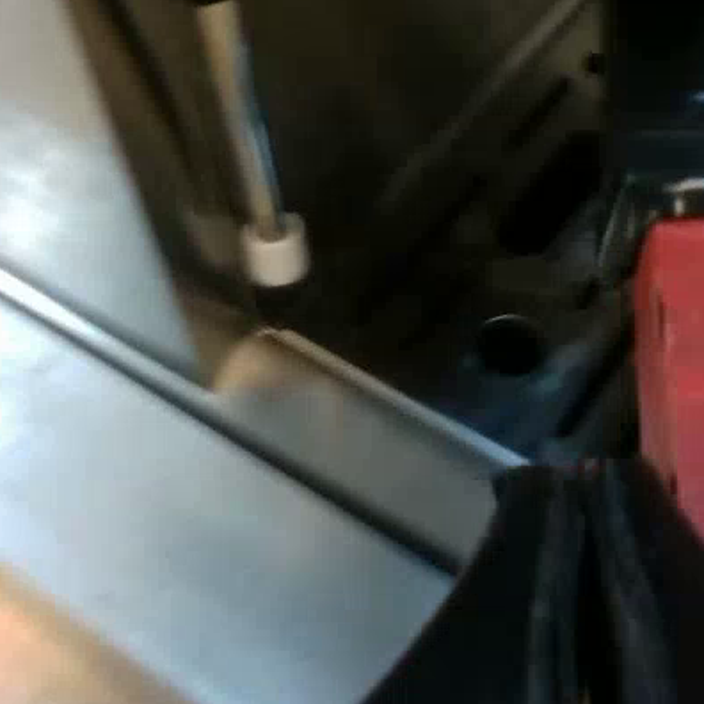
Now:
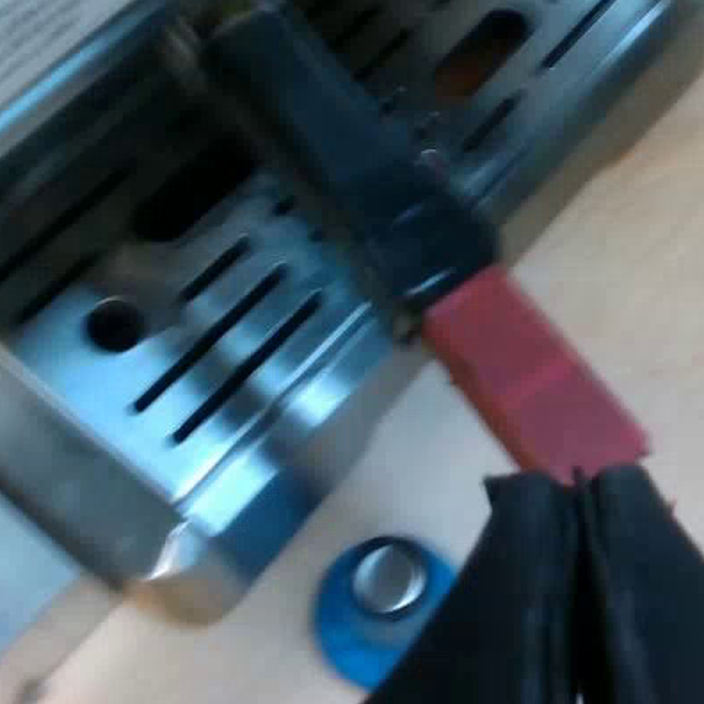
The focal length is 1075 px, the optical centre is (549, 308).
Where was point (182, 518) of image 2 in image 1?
hidden
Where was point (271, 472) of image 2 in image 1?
out of view
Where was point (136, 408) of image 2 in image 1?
[557, 435]
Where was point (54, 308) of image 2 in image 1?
[434, 336]
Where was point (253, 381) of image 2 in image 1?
hidden
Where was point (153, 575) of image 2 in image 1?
hidden
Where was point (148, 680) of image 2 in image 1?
out of view
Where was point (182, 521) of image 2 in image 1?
hidden
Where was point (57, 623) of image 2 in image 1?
out of view
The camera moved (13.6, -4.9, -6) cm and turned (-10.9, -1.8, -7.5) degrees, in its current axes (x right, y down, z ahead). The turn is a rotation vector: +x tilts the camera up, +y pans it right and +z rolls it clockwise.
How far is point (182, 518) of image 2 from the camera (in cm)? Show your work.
Same point in image 1: hidden, so can't triangulate
Depth: about 31.6 cm
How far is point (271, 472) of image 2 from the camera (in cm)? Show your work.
Same point in image 1: out of view, so can't triangulate
Depth: about 32.9 cm
